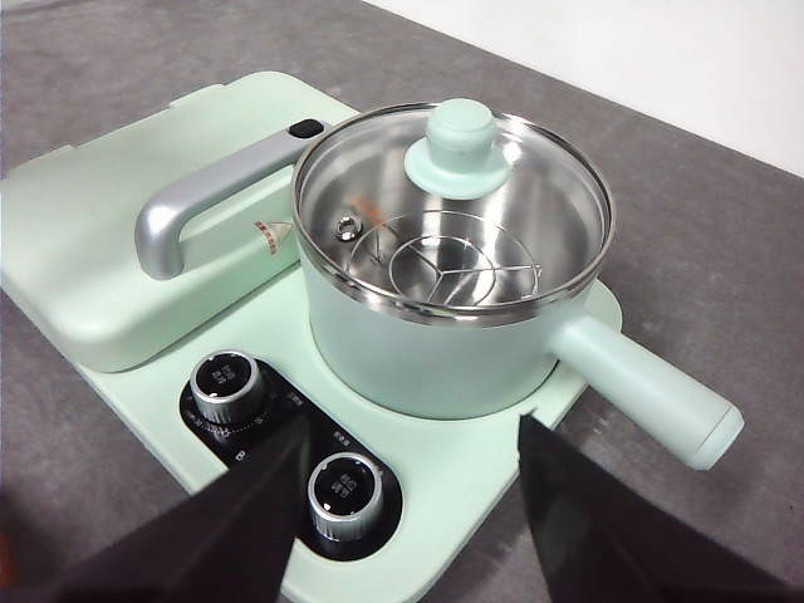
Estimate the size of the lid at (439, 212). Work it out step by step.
Physical size: about 15.4 cm
Opposite edges: (294, 212), (612, 212)
Size in pixels = 612 - 294 = 318 px
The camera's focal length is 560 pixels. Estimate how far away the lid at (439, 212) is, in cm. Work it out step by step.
Depth = focal length * physical size / size in pixels = 560 * 15.4 / 318 = 27.1 cm
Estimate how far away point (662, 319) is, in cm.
42.8
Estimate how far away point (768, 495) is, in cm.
33.9
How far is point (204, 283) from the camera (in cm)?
31.5
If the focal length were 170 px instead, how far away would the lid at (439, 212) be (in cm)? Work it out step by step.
Depth = focal length * physical size / size in pixels = 170 * 15.4 / 318 = 8.2 cm
